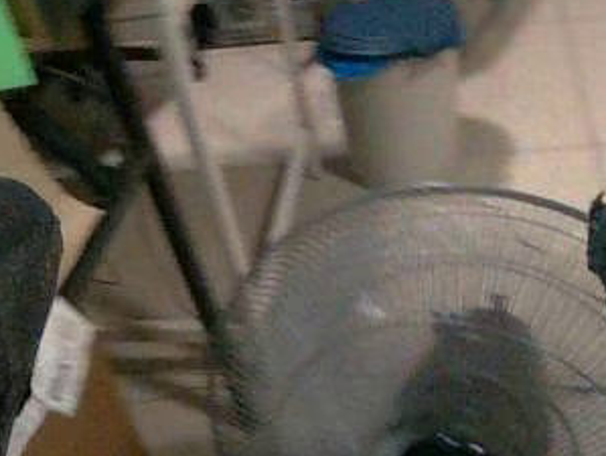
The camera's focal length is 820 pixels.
**Question:** How far apart are the surface at (505,230) and the surface at (171,230) in real space, point to point, in millimeters?
**Answer:** 389 millimetres

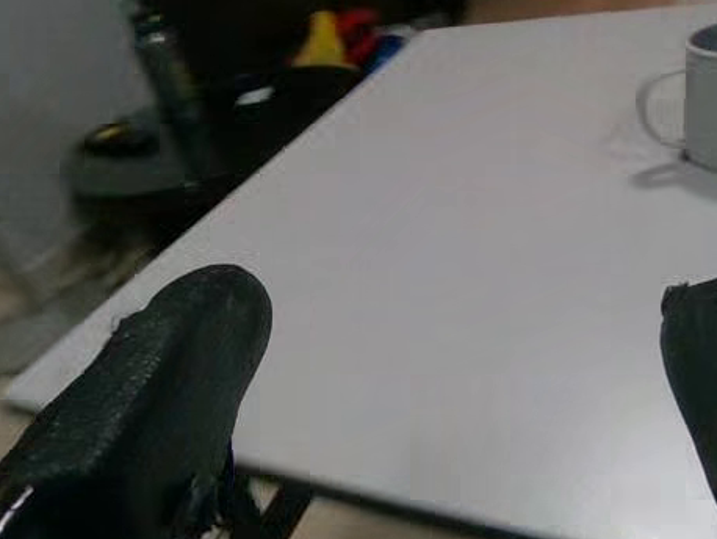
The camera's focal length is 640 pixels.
**Question:** How far apart are the surface at (709,384) and the surface at (165,257) in real space, point to point, in millimeters?
**Answer:** 471 millimetres

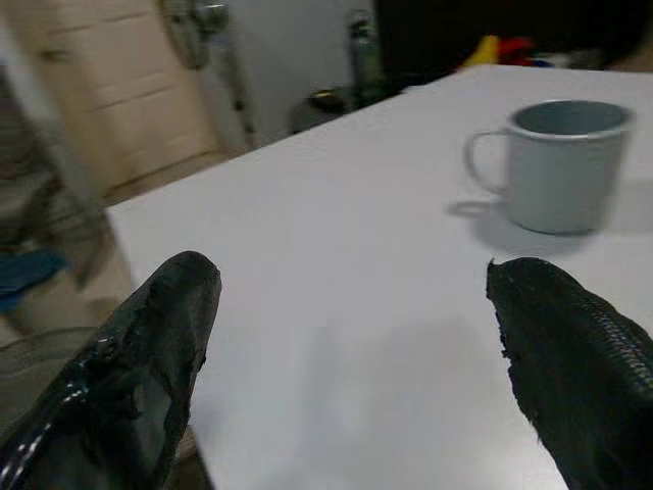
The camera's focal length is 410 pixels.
**Question:** How far apart are the surface at (481,212) and the surface at (407,450) in real space, point to point, in millimeters?
**Answer:** 229 millimetres

